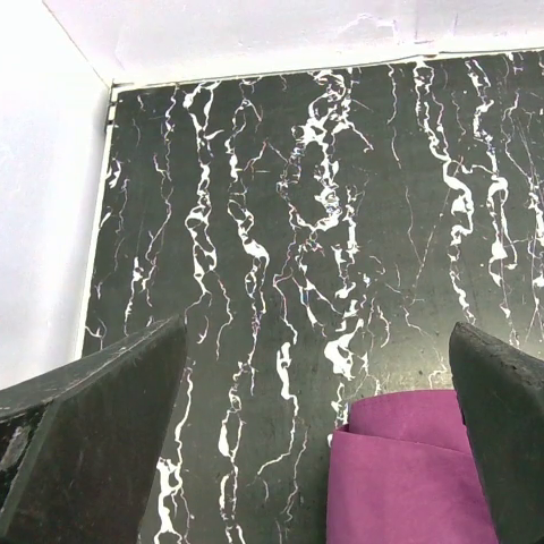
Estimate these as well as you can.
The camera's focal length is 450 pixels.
<question>How far does the large purple cloth at <402, 475> sit from the gripper fingertips? (in centimetres)</question>
<answer>The distance from the fingertips to the large purple cloth at <402, 475> is 20.1 cm.</answer>
